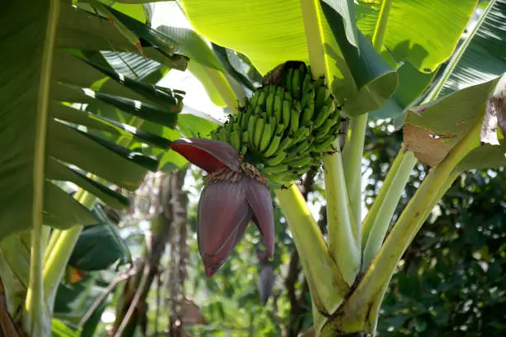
the purple banana blossom at [226, 199] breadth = 18 cm
the large green leaf at [445, 122] depth value = 263 cm
sensor-to-green banana at [278, 106] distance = 247 cm
true width of the banana bunch = 30 cm
the green banana at [278, 106] width across = 2 cm
